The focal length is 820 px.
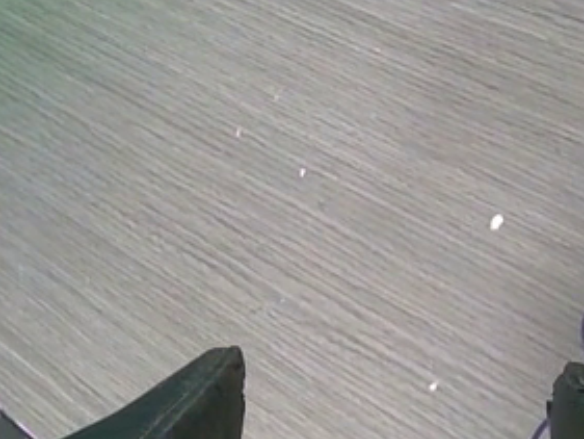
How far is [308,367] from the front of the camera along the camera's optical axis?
1.015ft

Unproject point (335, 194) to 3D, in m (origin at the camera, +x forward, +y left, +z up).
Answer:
(0.305, -0.017, 0.009)

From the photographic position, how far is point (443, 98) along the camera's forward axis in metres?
0.282

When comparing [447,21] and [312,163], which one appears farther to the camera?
[312,163]

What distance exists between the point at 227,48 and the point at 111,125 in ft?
0.223

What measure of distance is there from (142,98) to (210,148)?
4.3cm

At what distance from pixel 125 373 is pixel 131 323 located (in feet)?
0.073

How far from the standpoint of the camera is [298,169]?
0.315 metres

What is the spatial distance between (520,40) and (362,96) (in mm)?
61

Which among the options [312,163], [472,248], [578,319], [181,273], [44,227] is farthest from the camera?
[44,227]

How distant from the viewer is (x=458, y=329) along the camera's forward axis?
27.6 cm

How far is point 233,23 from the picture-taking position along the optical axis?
0.334 meters

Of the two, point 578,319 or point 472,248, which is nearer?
point 578,319

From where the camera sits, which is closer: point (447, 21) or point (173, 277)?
point (447, 21)

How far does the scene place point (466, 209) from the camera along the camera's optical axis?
27.6 centimetres

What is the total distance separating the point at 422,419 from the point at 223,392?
16.3cm

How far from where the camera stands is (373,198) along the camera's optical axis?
296 millimetres

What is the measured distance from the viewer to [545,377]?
0.846 feet

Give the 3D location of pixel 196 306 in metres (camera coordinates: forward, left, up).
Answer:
(0.340, 0.038, -0.036)

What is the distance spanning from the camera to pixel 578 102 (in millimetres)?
256

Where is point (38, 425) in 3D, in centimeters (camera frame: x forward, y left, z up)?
(39.0, 11.6, -9.6)

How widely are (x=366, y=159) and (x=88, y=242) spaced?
0.143 m

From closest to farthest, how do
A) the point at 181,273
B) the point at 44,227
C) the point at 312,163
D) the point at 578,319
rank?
the point at 578,319 → the point at 312,163 → the point at 181,273 → the point at 44,227
